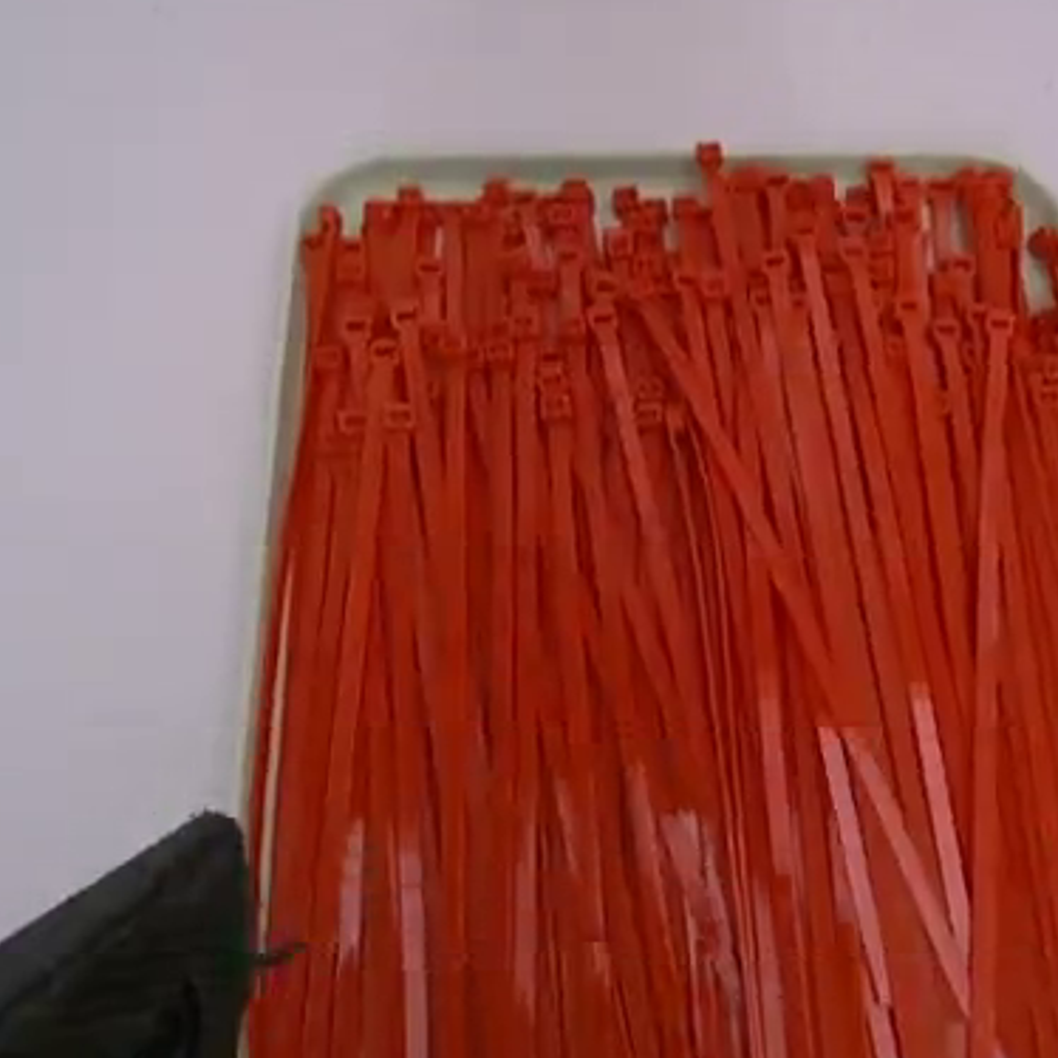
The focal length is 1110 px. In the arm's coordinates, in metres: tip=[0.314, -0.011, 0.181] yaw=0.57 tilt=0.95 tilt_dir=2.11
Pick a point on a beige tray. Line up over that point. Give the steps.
Beige tray: pixel (284, 428)
Going straight down, the gripper lands at: (648, 987)
Offset right in the image ≈ -0.113 m
Offset up in the image ≈ 0.154 m
Image right, in the arm's axes = (cos(yaw), sin(yaw)) = (cos(0.57), sin(0.57)) = (0.842, 0.540)
Image up, in the arm's axes = (-sin(yaw), cos(yaw)) = (-0.540, 0.842)
Move = offset right × image right + offset up × image up = -0.113 × (0.842, 0.540) + 0.154 × (-0.540, 0.842) = (-0.178, 0.069) m
New position = tip + move = (0.314, -0.011) + (-0.178, 0.069) = (0.136, 0.058) m
Distance to move = √((-0.178)² + 0.069²) = 0.191 m
Already lined up (within 0.02 m)? 0.191 ≥ 0.02, so no
